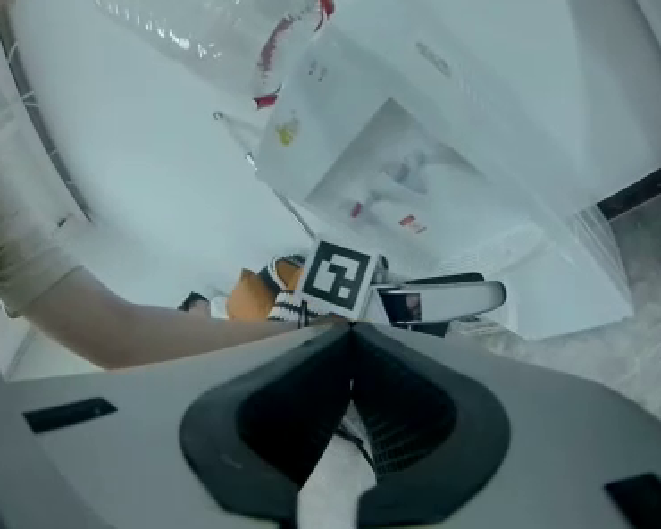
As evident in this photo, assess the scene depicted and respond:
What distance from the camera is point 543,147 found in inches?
17.96

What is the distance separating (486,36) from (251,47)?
0.415 m

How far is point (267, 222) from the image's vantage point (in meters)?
1.178

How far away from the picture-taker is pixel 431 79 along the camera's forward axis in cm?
24.7

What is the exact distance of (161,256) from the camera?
2.611 metres

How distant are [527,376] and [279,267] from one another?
1212mm

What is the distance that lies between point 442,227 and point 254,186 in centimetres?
76.9

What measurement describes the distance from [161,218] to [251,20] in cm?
176.2

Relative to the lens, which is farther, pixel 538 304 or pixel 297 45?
pixel 538 304

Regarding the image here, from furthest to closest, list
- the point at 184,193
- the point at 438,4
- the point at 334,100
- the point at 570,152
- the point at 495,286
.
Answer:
1. the point at 184,193
2. the point at 570,152
3. the point at 438,4
4. the point at 334,100
5. the point at 495,286

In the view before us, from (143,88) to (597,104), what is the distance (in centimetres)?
133.8

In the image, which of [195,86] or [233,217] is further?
[233,217]

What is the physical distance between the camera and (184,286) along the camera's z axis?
2910 mm

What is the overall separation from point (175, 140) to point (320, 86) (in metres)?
0.945

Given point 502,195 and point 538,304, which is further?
point 538,304

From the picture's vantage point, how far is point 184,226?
161.3cm

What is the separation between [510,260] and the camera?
0.362 m

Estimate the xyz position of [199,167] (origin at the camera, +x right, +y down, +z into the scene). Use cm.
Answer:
(-55.3, -37.8, 101.0)

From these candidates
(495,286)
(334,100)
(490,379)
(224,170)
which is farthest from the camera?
(224,170)

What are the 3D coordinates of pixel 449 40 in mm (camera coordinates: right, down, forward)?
(213, -390, 341)

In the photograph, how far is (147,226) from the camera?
1981mm

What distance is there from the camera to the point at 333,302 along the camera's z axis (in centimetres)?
24.7

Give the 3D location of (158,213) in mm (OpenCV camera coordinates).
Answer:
(-1168, -290, 1649)
